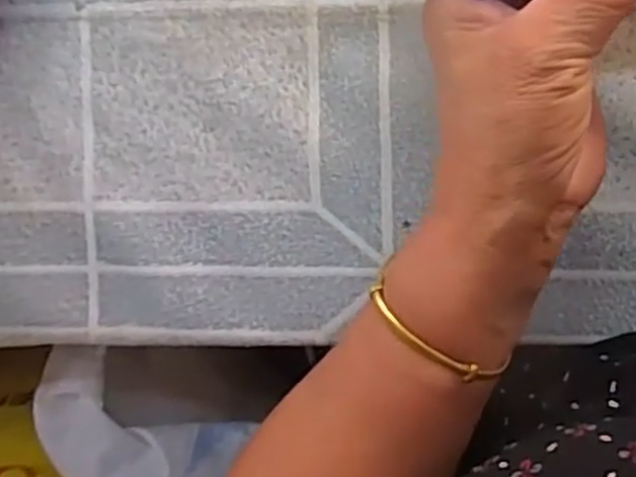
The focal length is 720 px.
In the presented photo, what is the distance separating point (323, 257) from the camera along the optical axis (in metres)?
0.327

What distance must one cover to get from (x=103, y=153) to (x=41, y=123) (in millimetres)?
33

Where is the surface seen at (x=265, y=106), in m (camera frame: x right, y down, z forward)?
(-0.022, -0.059, 0.319)

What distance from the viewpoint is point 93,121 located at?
0.345 meters

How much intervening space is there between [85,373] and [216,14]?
0.311m

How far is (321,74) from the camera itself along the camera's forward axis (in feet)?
1.025

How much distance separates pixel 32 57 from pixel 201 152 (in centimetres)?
8.8

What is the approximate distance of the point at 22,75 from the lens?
0.349m

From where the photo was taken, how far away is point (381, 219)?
314mm

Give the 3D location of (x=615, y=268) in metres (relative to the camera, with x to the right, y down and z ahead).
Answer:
(0.125, 0.013, 0.290)

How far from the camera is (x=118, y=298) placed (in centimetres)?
35.7

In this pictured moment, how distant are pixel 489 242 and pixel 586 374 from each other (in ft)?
0.320

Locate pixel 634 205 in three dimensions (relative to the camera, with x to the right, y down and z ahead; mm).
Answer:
(132, -13, 284)

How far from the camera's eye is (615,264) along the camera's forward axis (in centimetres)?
29.0

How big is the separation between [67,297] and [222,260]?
0.075 meters

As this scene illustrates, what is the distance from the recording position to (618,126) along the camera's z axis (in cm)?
28.0

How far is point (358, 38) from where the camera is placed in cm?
30.5

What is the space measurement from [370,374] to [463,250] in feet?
0.212
